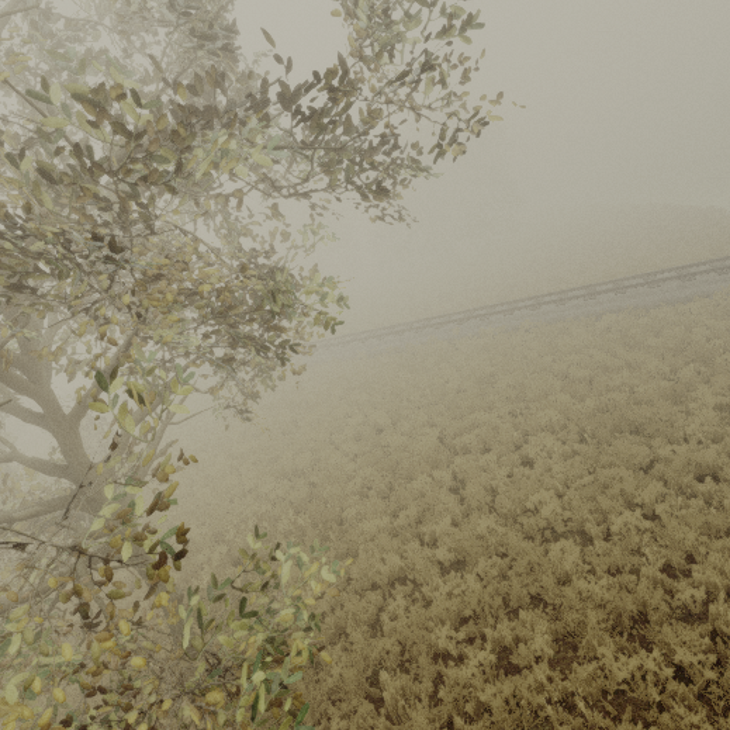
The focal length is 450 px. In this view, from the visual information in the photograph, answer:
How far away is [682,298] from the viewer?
18.0m

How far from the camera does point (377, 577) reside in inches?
364

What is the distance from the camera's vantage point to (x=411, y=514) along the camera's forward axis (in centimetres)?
1050

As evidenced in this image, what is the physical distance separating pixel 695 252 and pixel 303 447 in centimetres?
2273

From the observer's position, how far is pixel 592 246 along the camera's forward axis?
33828 millimetres

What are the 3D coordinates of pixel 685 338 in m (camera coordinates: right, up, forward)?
(10.12, 0.89, 14.60)

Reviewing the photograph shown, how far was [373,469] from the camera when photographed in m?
13.0

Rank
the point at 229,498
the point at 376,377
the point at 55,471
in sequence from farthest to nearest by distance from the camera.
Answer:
the point at 376,377 > the point at 229,498 > the point at 55,471

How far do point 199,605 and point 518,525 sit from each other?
648 cm

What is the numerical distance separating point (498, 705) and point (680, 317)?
50.9 ft

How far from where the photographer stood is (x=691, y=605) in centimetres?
709

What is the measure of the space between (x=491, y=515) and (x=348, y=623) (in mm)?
3554

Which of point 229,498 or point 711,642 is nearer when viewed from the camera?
point 711,642

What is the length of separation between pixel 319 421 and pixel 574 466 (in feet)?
33.9

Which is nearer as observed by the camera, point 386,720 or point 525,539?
point 386,720

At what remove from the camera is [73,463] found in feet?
25.8

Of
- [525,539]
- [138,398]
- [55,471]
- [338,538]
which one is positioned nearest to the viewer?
[138,398]

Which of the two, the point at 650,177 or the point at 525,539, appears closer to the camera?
the point at 525,539

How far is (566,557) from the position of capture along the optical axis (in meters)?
8.27

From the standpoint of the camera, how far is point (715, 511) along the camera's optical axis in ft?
27.3
